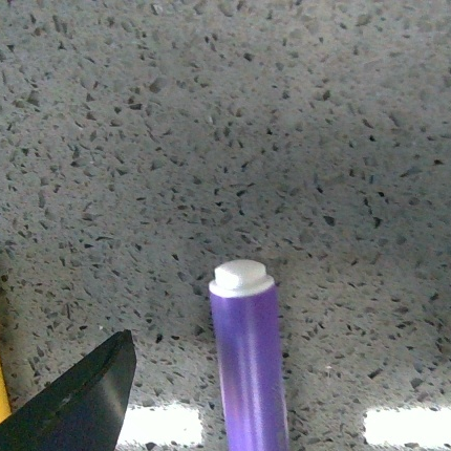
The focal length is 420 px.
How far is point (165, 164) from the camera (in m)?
0.103
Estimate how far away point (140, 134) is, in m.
0.102
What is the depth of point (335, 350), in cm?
10.9
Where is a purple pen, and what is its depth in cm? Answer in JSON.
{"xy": [244, 312], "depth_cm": 9.5}
